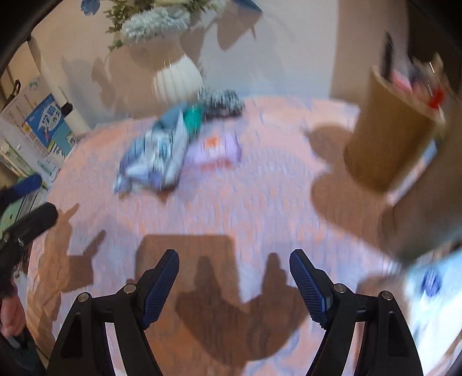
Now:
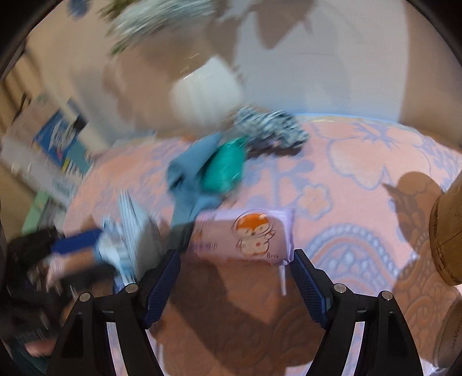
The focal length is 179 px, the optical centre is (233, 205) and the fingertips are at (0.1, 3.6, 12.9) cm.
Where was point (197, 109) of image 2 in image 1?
[170, 92]
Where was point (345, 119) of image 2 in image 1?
[279, 96]
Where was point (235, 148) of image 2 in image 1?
[197, 112]
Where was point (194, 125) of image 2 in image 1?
[166, 104]
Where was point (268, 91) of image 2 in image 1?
[224, 79]
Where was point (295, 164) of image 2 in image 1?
[236, 122]
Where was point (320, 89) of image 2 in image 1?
[262, 77]
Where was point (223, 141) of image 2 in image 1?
[187, 108]
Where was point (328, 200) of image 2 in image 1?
[257, 137]
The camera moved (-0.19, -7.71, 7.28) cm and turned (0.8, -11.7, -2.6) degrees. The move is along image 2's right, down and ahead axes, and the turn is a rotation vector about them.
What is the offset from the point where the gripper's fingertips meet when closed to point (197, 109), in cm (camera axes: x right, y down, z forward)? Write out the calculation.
Same point in image 1: (170, 92)
Lens distortion: too large to triangulate
Depth ≈ 18.1 cm
Right of the camera ≈ -4.0 cm
Down from the camera ≈ -11.0 cm
From the fingertips = (right, down, depth) − fingertips = (-4.0, -11.0, 18.1) − (0.1, 3.6, 12.9) = (-4.1, -14.6, 5.2) cm
Between the fingers? no
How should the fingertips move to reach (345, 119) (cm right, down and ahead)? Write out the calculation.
Same point in image 1: (279, 96)
Lens distortion: too large to triangulate
Depth ≈ 18.2 cm
Right of the camera ≈ 14.8 cm
Down from the camera ≈ -11.3 cm
From the fingertips = (right, down, depth) − fingertips = (14.8, -11.3, 18.2) − (0.1, 3.6, 12.9) = (14.7, -14.9, 5.3) cm
Between the fingers? no
